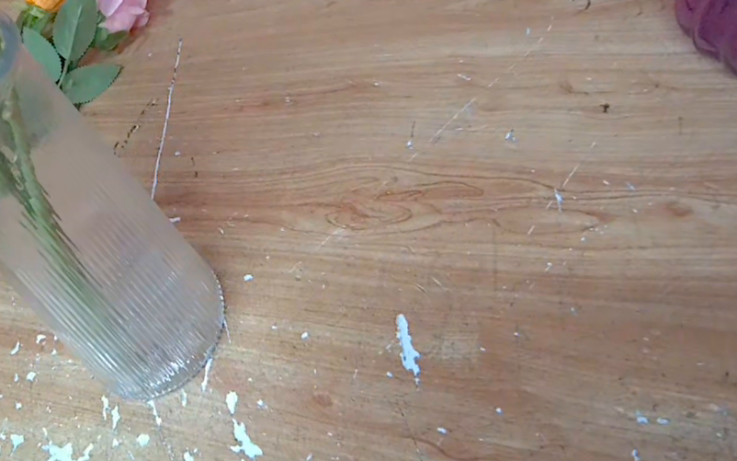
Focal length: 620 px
The estimated depth of the spot at pixel (482, 408) from the camera is 0.31 m.
The estimated depth of the spot at pixel (577, 331) from the camera is 0.32 m.
The camera is separated from the spot at pixel (587, 448) by 0.30 m.
